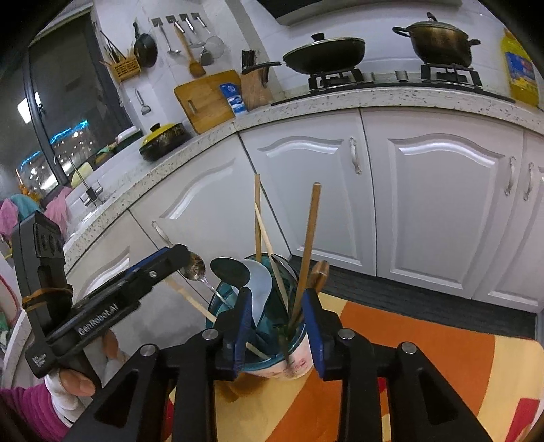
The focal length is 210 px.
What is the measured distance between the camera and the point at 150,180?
482 millimetres

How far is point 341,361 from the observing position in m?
0.07

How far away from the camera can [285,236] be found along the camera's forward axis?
1.01 m

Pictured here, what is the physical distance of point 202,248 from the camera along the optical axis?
68.5 cm

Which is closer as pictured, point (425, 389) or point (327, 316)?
point (425, 389)

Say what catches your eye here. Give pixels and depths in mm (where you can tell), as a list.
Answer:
- orange-yellow tabletop (453,362)
- black ladle (229,272): 206 mm

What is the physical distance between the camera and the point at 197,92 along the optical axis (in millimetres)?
761

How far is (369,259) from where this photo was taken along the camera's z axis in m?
0.77

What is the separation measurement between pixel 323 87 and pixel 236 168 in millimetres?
459

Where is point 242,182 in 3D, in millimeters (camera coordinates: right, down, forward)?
(-117, -225, 767)

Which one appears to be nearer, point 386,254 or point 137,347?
point 137,347

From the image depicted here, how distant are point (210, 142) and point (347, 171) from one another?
43.5 cm

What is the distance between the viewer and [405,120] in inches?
13.81

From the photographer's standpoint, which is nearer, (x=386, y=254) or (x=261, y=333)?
(x=261, y=333)

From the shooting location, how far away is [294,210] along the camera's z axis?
2.740 ft

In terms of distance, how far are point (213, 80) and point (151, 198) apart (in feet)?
2.44

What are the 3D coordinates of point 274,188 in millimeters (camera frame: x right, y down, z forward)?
(4, -209, 805)

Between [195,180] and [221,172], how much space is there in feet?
0.35
